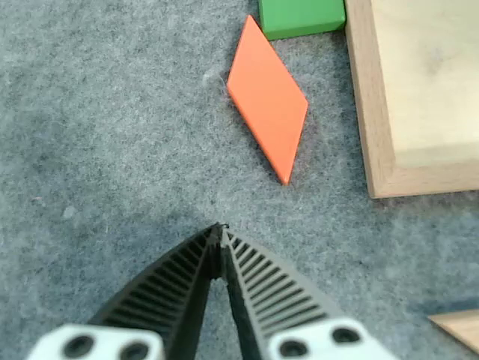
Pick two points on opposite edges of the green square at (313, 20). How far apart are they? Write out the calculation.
True size ≈ 3.5 cm
Endpoints: (260, 20), (345, 20)
Size in the image = 345 - 260 = 85 px
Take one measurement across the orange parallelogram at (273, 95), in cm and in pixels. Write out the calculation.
True size ≈ 2.5 cm
Endpoints: (242, 115), (295, 83)
Size in the image = √((295 - 242)² + (115 - 83)²) = 62 px
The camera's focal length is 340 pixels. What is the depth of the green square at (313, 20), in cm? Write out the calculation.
Depth = focal length × true size / size in the image = 340 × 3.5 / 85 = 14.0 cm
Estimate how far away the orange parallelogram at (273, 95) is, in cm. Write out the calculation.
Depth = focal length × true size / size in the image = 340 × 2.5 / 62 = 13.7 cm
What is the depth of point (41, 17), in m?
0.17
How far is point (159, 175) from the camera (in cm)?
14.8
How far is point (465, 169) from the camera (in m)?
0.12
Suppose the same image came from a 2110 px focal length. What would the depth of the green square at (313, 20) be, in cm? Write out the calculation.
Depth = focal length × true size / size in the image = 2110 × 3.5 / 85 = 86.9 cm
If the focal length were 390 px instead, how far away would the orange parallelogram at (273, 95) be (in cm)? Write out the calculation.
Depth = focal length × true size / size in the image = 390 × 2.5 / 62 = 15.7 cm
